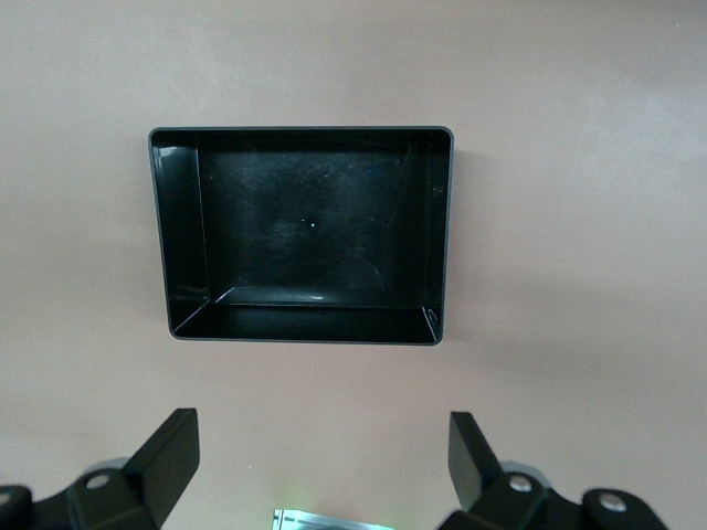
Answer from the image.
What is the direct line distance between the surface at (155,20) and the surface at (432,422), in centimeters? about 64.5cm
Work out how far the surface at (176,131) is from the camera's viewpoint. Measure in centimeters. about 44.8cm
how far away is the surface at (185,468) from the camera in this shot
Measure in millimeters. about 140mm
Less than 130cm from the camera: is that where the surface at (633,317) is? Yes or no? yes
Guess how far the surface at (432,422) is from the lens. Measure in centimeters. about 62.3cm
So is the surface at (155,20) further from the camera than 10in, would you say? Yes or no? yes
